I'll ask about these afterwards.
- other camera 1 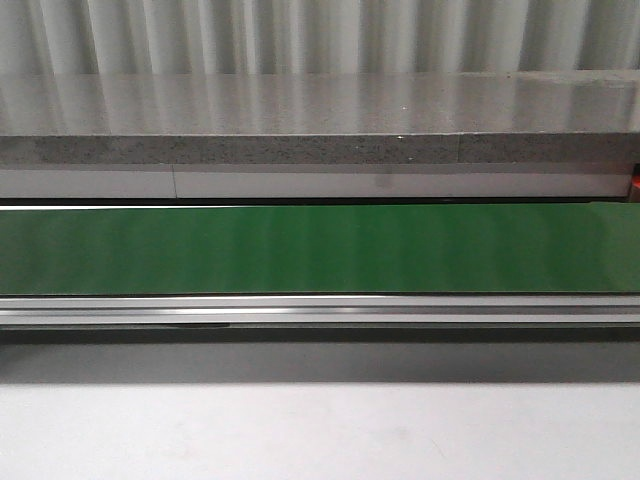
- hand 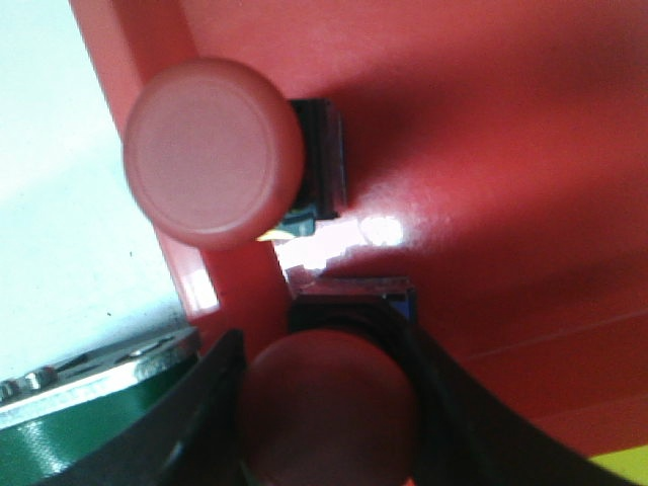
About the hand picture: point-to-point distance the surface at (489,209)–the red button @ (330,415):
9.7 centimeters
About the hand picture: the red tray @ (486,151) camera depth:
15.8 centimeters
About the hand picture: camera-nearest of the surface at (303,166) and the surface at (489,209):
The surface at (303,166)
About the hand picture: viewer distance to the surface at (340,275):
17.2 centimeters
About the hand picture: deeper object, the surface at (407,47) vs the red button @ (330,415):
The surface at (407,47)
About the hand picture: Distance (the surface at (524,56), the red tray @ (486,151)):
3.0 centimeters
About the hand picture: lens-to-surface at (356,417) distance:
8.7 centimeters
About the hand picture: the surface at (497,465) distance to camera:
6.4 centimeters
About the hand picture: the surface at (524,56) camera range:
15.3 centimeters
